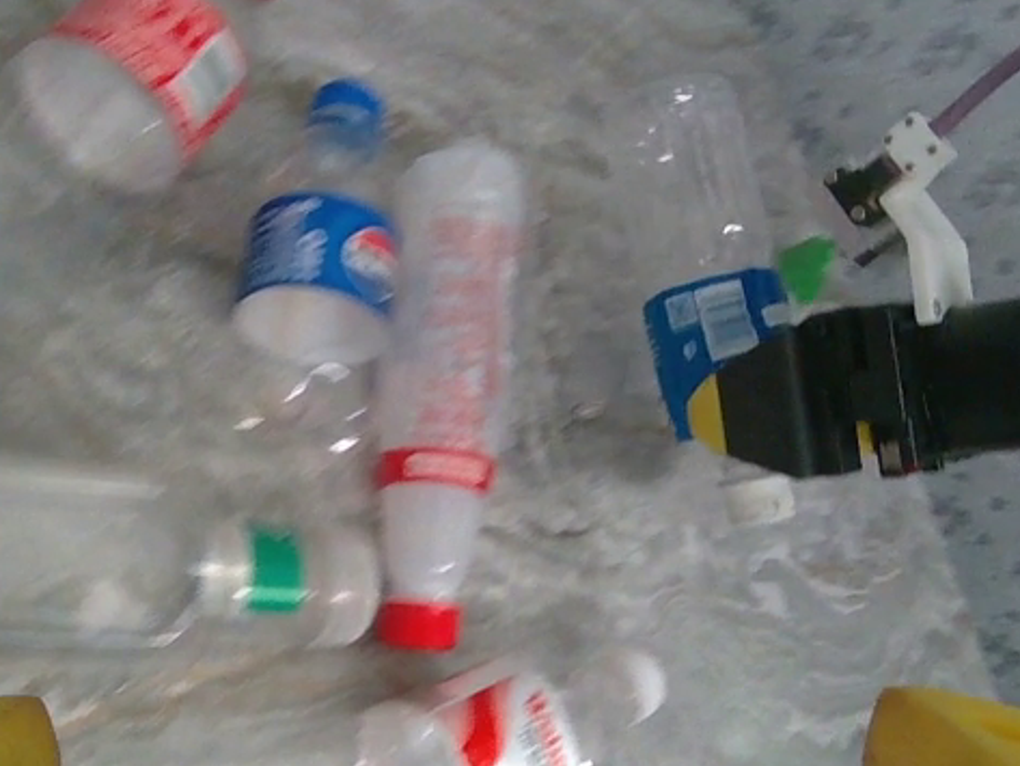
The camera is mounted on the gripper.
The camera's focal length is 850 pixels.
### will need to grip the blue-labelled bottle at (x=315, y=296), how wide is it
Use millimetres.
51 mm

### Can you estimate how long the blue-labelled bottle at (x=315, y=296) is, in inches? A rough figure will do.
5 in

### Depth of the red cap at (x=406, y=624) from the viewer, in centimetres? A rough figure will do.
32 cm

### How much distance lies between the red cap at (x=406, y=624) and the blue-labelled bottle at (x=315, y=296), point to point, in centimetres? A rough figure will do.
12 cm

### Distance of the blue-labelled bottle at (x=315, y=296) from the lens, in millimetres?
294 mm

